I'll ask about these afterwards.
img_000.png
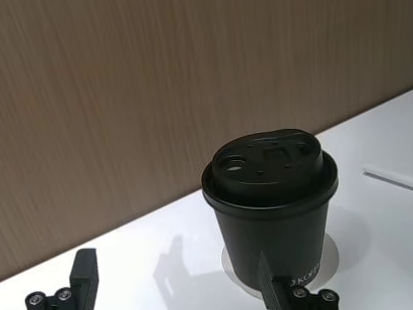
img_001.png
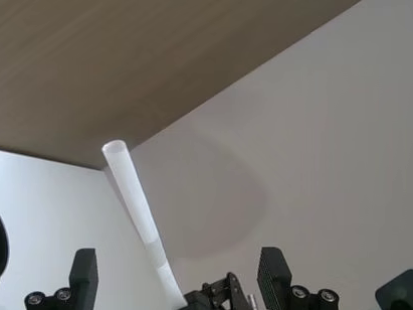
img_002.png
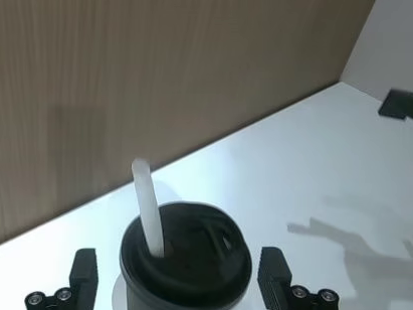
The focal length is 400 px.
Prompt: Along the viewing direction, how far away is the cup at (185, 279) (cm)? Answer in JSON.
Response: {"answer_cm": 24.2}

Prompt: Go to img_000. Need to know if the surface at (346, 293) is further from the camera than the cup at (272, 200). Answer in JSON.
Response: {"answer": true}

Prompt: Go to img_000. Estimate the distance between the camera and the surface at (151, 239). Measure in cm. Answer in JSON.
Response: {"answer_cm": 37.8}

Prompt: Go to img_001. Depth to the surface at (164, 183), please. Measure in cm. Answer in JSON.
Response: {"answer_cm": 78.5}

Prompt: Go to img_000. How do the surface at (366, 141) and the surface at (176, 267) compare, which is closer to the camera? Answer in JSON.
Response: {"answer": "surface at (176, 267)"}

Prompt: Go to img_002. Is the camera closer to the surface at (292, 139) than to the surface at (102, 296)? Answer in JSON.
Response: {"answer": false}

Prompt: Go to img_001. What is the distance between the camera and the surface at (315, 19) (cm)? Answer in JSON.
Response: {"answer_cm": 67.8}

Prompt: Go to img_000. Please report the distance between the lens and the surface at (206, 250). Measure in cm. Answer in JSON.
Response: {"answer_cm": 35.4}

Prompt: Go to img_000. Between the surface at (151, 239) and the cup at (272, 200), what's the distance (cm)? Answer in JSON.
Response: {"answer_cm": 17.6}

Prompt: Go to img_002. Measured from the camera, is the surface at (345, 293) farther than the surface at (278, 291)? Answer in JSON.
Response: {"answer": true}

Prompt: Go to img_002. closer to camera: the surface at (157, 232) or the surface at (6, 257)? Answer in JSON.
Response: {"answer": "surface at (157, 232)"}

